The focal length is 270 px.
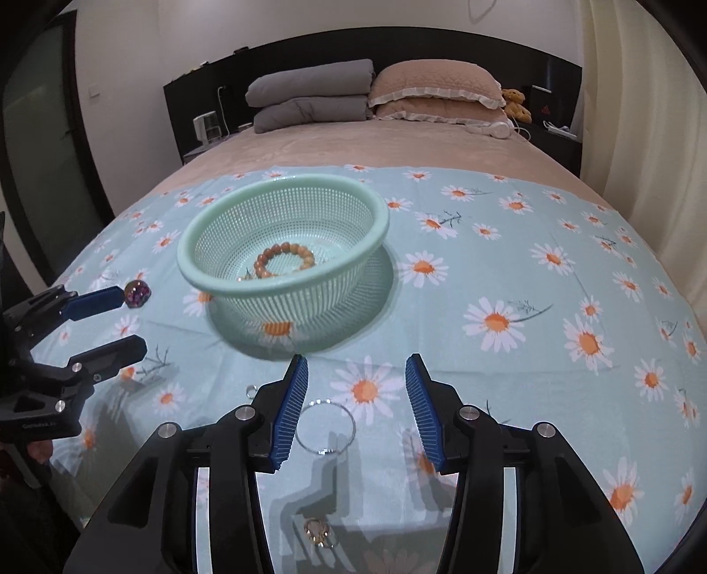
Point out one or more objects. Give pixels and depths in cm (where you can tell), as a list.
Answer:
- iridescent ball (138, 295): 28.2 cm
- mint mesh basket (187, 262)
- gold trinket (317, 532)
- brown bead bracelet (282, 260)
- small ring (251, 390)
- thin silver hoop (327, 425)

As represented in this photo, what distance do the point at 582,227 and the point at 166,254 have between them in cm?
70.4

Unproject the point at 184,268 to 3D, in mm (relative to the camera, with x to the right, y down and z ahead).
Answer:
(-141, -21, 195)

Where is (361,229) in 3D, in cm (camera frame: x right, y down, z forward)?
(1.0, -7.2, 29.9)

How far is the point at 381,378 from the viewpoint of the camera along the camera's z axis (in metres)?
0.203

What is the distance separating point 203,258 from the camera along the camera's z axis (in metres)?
0.252

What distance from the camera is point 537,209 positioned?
1.240ft

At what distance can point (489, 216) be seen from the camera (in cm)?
36.2

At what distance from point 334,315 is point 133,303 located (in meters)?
0.280

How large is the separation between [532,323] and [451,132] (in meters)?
0.950

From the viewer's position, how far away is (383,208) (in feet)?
0.798

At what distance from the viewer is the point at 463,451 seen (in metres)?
0.061

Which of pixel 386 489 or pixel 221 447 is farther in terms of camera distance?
pixel 386 489

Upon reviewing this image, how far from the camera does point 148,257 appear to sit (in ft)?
1.197

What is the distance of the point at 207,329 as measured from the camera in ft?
0.806

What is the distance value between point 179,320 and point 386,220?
9.48 inches

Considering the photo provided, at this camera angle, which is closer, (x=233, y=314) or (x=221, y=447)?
(x=221, y=447)

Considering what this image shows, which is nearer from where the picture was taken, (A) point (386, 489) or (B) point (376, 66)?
(A) point (386, 489)
